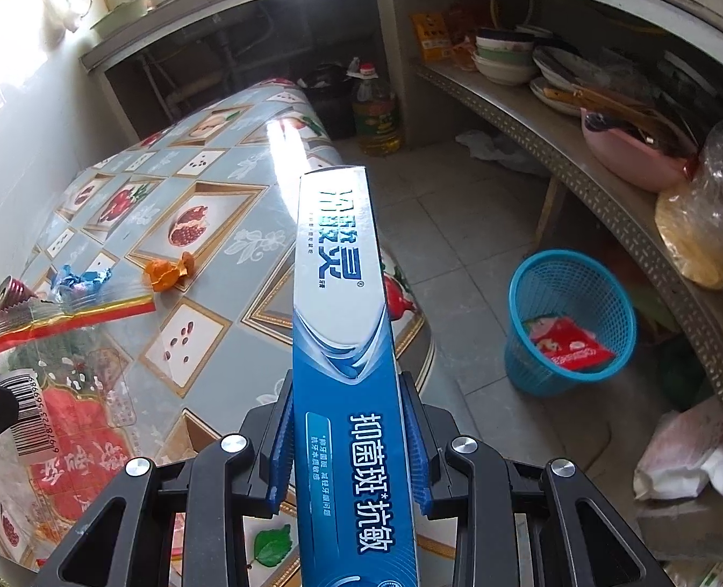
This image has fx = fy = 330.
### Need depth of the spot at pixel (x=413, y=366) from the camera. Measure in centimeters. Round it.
19

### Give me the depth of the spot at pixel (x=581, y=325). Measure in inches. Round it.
22

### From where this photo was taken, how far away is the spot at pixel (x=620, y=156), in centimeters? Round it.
37

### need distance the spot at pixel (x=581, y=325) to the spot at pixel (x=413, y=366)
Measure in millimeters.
564

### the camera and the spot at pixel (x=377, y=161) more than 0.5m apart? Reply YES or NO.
YES

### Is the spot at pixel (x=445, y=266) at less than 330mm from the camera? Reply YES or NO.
NO

